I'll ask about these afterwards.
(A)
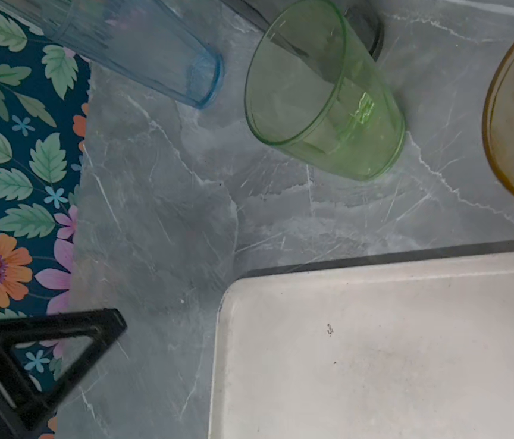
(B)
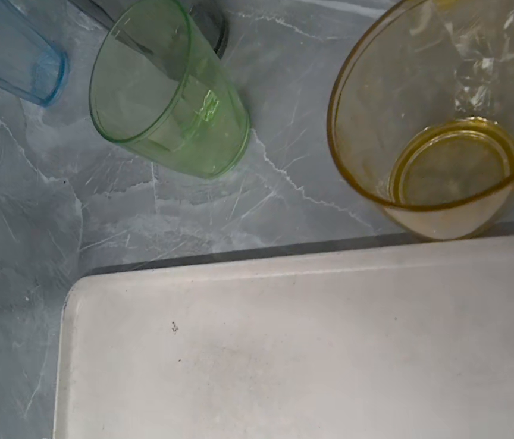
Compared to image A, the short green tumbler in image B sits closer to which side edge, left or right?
Left.

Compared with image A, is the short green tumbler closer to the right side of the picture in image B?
No.

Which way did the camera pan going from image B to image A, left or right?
Left.

